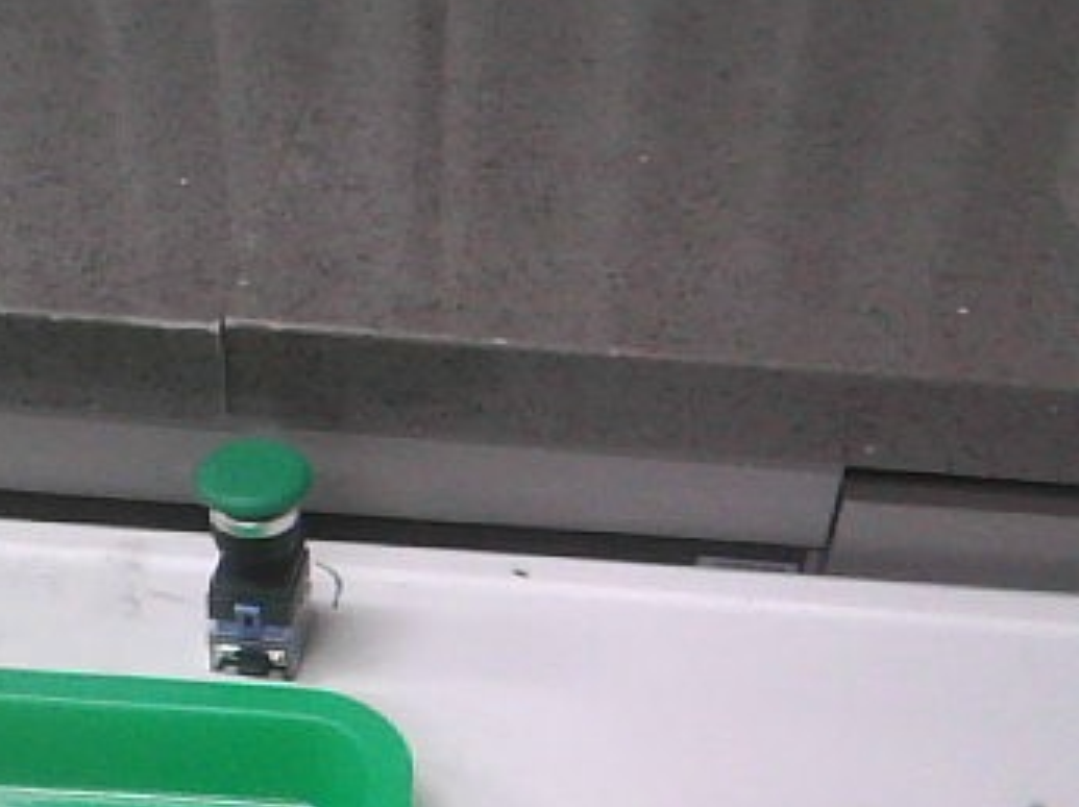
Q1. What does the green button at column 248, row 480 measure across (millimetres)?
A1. A gripper closing on the green button at column 248, row 480 needs an opening of about 36 millimetres.

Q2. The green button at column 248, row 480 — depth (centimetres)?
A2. The green button at column 248, row 480 has a depth from the camera of 49.4 centimetres.

